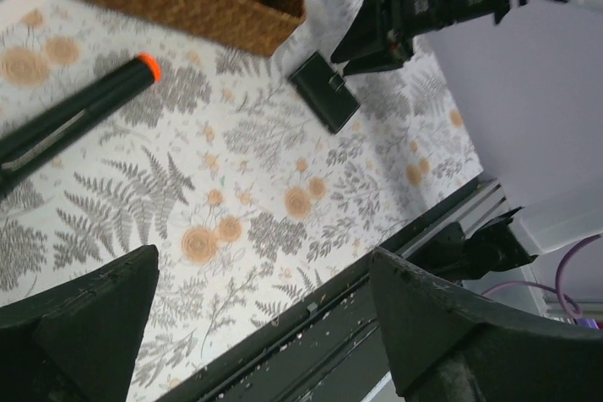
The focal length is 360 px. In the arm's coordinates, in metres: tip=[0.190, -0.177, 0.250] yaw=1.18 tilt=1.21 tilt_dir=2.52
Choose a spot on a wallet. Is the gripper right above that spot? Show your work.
Wallet: pixel (317, 82)
Going straight down, the gripper lands at: (132, 284)
Error right in the picture ≈ 0.222 m
Error up in the picture ≈ 0.289 m
Picture right, in the arm's axes = (cos(yaw), sin(yaw)) = (cos(1.18), sin(1.18)) = (0.381, 0.925)
Picture up, in the arm's axes = (-sin(yaw), cos(yaw)) = (-0.925, 0.381)
Move = error right × picture right + error up × picture up = 0.222 × (0.381, 0.925) + 0.289 × (-0.925, 0.381) = (-0.183, 0.315) m
New position = tip + move = (0.190, -0.177) + (-0.183, 0.315) = (0.007, 0.138) m
Distance to move = √((-0.183)² + 0.315²) = 0.364 m
Lined up (within 0.02 m)? 0.364 ≥ 0.02, so no
